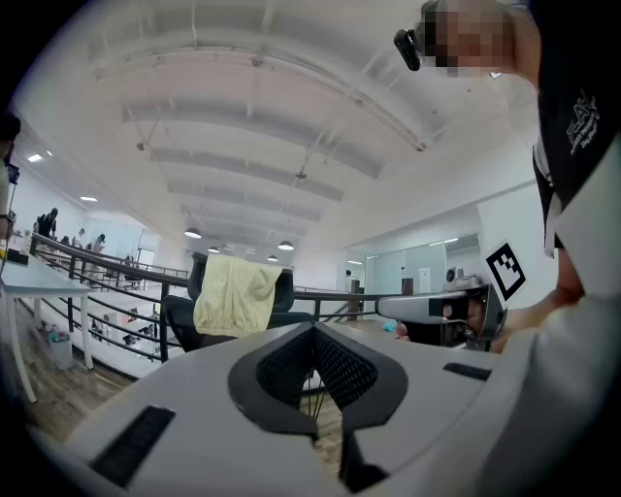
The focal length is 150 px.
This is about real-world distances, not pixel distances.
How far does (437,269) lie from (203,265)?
4.488 metres

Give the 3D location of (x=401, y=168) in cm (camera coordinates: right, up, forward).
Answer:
(180.7, 163.3, 246.0)

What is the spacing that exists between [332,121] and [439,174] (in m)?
1.970

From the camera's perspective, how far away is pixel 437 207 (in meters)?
1.889

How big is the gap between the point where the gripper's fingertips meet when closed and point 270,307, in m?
0.251

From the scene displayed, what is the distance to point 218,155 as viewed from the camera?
2750 mm

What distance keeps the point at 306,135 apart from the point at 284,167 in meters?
1.062

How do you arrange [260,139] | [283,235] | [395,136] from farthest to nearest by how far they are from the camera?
[283,235], [260,139], [395,136]

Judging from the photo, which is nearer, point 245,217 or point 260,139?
point 260,139

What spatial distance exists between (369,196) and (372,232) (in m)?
0.879

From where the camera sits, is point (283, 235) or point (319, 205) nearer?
point (319, 205)

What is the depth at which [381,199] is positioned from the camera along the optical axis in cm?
291.6

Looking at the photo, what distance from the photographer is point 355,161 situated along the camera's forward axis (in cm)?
271.6

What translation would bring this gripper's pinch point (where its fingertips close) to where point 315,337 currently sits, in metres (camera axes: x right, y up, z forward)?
(-0.005, -0.012, -0.010)

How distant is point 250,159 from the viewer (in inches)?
116.62

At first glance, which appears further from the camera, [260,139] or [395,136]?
[260,139]

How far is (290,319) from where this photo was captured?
442 mm

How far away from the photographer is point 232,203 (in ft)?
14.163

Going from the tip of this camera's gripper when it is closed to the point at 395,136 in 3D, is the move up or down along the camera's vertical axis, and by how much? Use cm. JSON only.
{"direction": "up", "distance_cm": 204.6}

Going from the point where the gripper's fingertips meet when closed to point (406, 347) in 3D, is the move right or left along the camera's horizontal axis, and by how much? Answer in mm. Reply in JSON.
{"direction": "right", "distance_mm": 42}

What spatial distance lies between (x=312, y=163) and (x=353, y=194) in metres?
1.391

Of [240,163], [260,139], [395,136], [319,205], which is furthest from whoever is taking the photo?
[319,205]

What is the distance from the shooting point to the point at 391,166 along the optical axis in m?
2.653

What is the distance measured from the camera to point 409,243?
3.543 m

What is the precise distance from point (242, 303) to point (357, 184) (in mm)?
3965

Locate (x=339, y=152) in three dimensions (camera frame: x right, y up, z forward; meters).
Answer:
(0.552, 1.918, 2.576)

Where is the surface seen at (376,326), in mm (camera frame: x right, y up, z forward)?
(683, -804, 1350)
